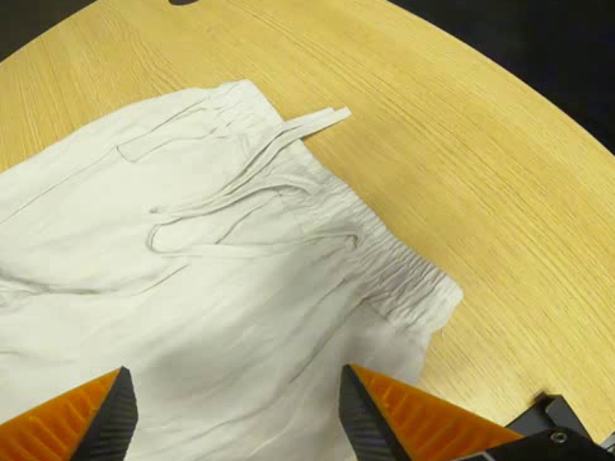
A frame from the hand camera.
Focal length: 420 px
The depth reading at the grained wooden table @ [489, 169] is 26cm.
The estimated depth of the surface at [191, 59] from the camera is 36cm.
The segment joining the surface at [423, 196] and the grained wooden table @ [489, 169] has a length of 5cm.
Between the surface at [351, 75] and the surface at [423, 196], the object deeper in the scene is the surface at [351, 75].
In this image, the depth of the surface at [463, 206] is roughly 25cm.
